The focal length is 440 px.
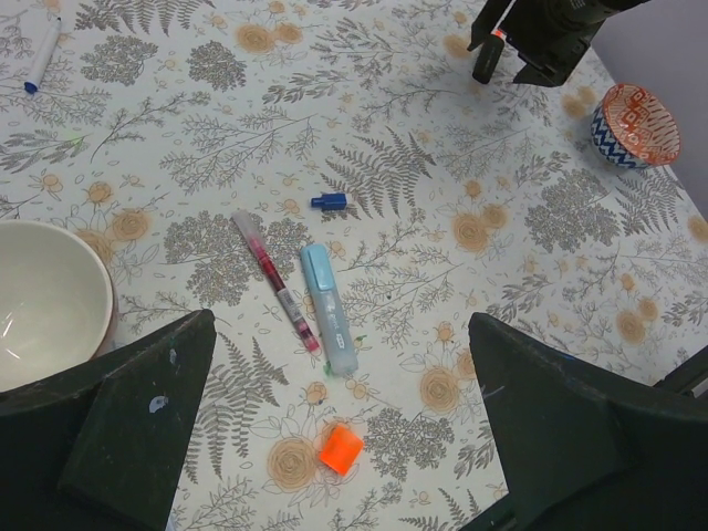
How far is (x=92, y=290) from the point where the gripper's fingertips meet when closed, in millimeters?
230

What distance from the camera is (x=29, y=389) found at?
3.16 inches

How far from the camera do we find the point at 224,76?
44.0 cm

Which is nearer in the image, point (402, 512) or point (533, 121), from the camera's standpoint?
point (402, 512)

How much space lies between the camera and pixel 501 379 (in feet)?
0.392

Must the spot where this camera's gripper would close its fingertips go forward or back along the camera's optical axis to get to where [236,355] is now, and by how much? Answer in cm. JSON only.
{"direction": "forward", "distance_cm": 20.8}

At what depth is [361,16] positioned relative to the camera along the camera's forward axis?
1.724ft

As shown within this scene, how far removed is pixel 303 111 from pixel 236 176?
109mm

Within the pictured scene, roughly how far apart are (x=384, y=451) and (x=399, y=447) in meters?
0.015

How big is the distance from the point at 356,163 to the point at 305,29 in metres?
0.178

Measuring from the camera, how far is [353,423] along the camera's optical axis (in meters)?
0.367

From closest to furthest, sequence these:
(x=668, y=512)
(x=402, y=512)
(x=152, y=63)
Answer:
(x=668, y=512), (x=402, y=512), (x=152, y=63)

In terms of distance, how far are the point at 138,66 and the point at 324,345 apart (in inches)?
12.68

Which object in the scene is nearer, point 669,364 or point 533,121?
point 669,364

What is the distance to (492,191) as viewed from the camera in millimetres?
495

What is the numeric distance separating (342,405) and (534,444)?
284 mm

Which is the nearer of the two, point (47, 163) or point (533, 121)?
point (47, 163)

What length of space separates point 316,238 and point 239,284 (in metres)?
0.085

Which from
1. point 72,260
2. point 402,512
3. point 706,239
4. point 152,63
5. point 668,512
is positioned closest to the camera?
point 668,512

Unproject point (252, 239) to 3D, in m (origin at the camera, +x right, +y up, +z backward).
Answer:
(-0.082, 0.026, -0.384)

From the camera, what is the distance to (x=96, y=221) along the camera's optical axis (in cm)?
35.9

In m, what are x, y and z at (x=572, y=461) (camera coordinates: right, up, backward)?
(0.044, -0.037, -0.082)

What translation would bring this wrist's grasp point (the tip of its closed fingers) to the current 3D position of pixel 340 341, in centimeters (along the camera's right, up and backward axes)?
(-0.3, -4.3, -22.2)

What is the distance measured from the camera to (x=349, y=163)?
45.1 cm

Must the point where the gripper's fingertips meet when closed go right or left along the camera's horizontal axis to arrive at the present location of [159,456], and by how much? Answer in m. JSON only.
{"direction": "left", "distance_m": 0.045}

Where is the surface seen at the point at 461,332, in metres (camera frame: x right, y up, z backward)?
(0.114, -0.062, -0.425)

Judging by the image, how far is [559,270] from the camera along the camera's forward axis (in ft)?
1.598
